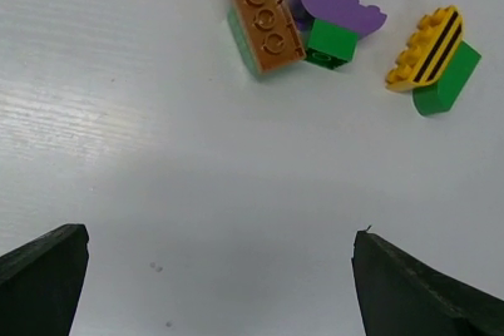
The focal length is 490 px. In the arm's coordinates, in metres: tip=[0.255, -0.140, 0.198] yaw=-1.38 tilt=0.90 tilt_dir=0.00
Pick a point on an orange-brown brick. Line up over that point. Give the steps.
Orange-brown brick: at (265, 15)
Where the gripper would land: (163, 208)
Gap right in the image ≈ 0.061 m
Gap up in the image ≈ 0.124 m
Image right, in the arm's axes = (cos(yaw), sin(yaw)) = (cos(-1.38), sin(-1.38)) = (0.190, -0.982)
Image up, in the arm's axes = (-sin(yaw), cos(yaw)) = (0.982, 0.190)
Move = gap right × image right + gap up × image up = 0.061 × (0.190, -0.982) + 0.124 × (0.982, 0.190) = (0.133, -0.036) m
Target = tip + move = (0.255, -0.140) + (0.133, -0.036) = (0.388, -0.176) m
Length of the move = √(0.133² + (-0.036)²) = 0.138 m
Already lined up (within 0.02 m)? 0.138 ≥ 0.02, so no
